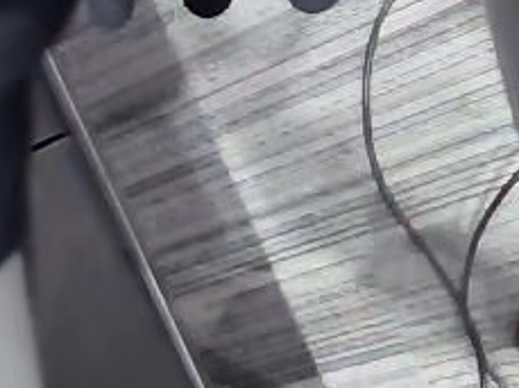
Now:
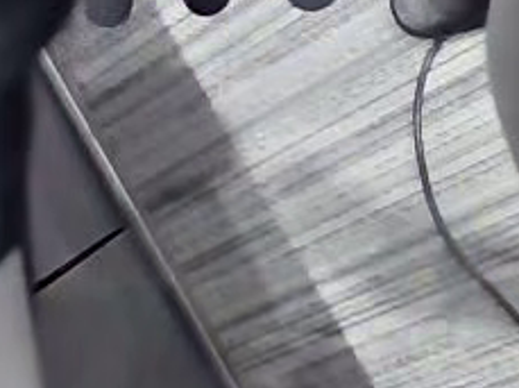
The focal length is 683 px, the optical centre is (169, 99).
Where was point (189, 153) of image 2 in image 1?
[139, 78]
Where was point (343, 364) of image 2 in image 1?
[268, 297]
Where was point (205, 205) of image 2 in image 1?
[150, 131]
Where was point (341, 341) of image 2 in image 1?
[268, 275]
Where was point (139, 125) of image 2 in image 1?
[91, 46]
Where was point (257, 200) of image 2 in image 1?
[202, 132]
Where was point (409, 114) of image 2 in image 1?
[359, 58]
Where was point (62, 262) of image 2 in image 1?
hidden
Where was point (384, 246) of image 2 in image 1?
[320, 186]
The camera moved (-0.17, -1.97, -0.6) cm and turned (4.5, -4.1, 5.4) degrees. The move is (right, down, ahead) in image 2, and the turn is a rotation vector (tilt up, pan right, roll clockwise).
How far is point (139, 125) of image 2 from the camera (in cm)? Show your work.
In image 1: (91, 46)
Lens distortion: small
Without the rotation = (91, 46) rotated by (-4.5, 4.1, -5.4) degrees = (138, 105)
Shift in y = 105 − 125 = -20 px
Pixels from centre = 105 − 99 = 6 px
Depth = (focal length × move down − pixels from centre × move ahead) ÷ shift = (683 × (-1.97) − 6 × (-0.6)) ÷ (-20) = (-1345.51 − (-3.6)) ÷ (-20) = -1341.91 ÷ (-20) = 67.1 cm
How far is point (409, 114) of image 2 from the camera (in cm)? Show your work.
In image 1: (359, 58)
Lens distortion: small
Without the rotation = (359, 58) rotated by (-4.5, 4.1, -5.4) degrees = (410, 91)
Shift in y = 91 − 114 = -23 px
Pixels from centre = 91 − 99 = -8 px
Depth = (focal length × move down − pixels from centre × move ahead) ÷ shift = (683 × (-1.97) − (-8) × (-0.6)) ÷ (-23) = (-1345.51 − 4.8) ÷ (-23) = -1350.31 ÷ (-23) = 58.7 cm
